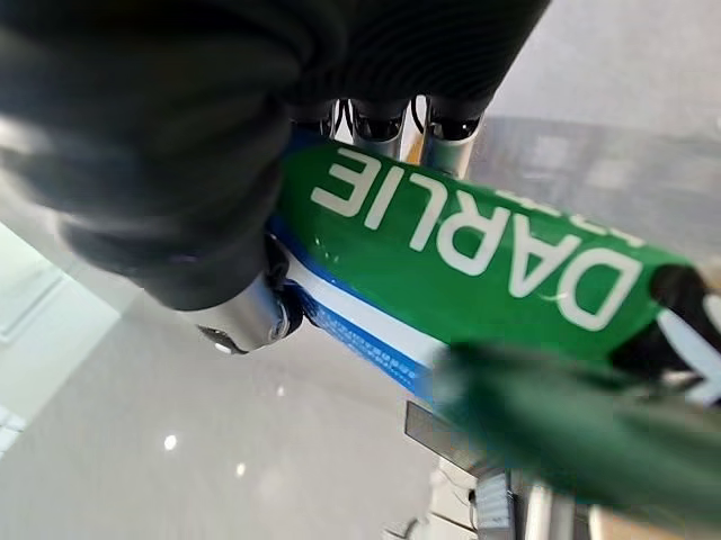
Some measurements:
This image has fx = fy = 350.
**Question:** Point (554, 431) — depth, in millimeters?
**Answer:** 61

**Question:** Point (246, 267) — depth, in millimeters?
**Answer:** 77

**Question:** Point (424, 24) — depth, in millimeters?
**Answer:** 66

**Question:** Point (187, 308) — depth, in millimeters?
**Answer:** 79

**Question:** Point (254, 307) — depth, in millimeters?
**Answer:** 87

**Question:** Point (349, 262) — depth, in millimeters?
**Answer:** 86

